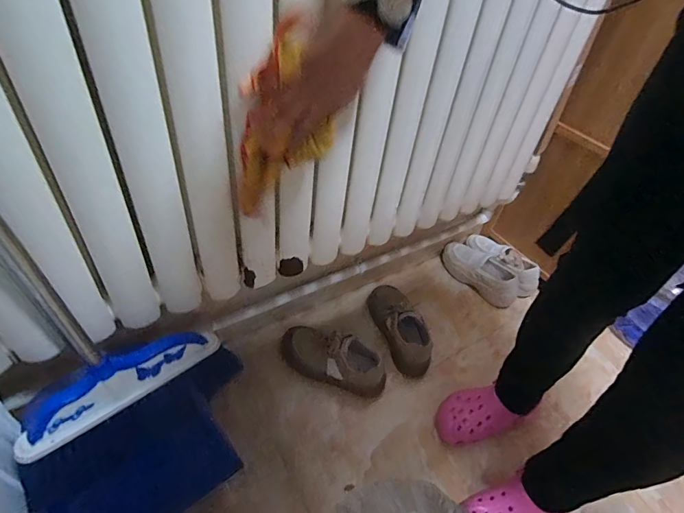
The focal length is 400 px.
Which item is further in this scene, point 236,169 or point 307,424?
point 307,424

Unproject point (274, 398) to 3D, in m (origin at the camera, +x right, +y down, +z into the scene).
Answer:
(-0.149, 0.311, 0.872)

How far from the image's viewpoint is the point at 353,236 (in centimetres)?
78.4

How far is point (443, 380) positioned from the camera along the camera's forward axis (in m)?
0.93

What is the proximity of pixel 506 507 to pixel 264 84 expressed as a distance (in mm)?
785

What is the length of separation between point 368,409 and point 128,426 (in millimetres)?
471

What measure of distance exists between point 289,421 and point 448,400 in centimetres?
34.2

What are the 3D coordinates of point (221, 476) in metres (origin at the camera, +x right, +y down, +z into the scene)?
(-0.196, 0.359, 0.645)

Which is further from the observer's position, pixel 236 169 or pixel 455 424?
pixel 455 424

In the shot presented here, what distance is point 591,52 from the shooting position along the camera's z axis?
0.86 m

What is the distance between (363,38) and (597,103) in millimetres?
696

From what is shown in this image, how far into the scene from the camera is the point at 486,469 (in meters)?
0.81

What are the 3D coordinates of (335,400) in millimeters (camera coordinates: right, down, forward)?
(-15, 311, 858)

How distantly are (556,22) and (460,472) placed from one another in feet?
2.86

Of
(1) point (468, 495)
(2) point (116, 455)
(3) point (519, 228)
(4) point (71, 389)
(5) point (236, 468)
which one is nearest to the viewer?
(4) point (71, 389)

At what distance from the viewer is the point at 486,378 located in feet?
3.07

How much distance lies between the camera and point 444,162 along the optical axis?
0.81 m

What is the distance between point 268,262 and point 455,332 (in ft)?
1.87

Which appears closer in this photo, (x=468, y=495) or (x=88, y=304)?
(x=88, y=304)

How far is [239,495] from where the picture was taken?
0.72 meters

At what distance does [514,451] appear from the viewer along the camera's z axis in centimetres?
84.0

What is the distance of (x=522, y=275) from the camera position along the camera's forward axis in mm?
1091

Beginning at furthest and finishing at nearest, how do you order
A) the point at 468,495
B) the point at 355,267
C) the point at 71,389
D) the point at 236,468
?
1. the point at 355,267
2. the point at 468,495
3. the point at 236,468
4. the point at 71,389
